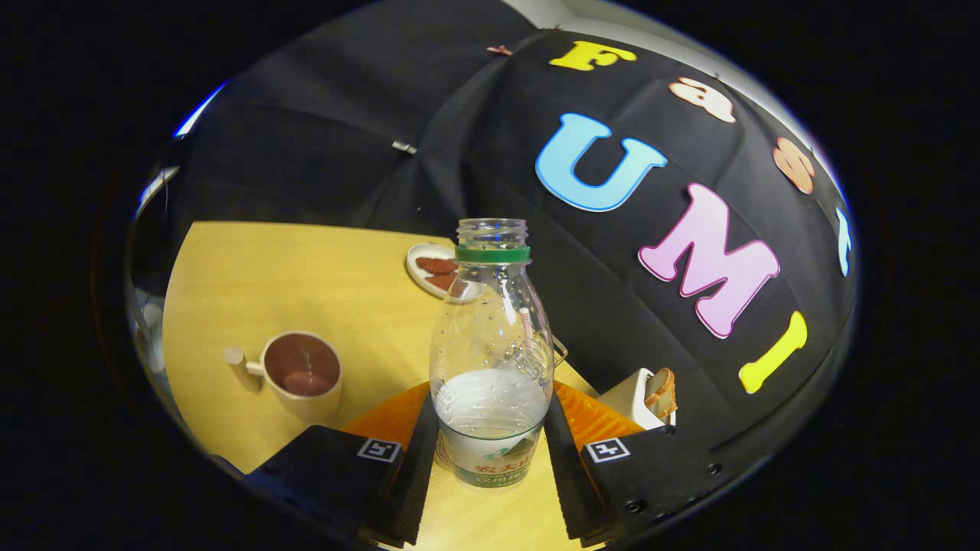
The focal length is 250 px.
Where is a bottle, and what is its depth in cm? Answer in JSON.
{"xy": [491, 357], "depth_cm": 9.4}
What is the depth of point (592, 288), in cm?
56.8
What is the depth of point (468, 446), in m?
0.097
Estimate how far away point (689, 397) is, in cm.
43.7
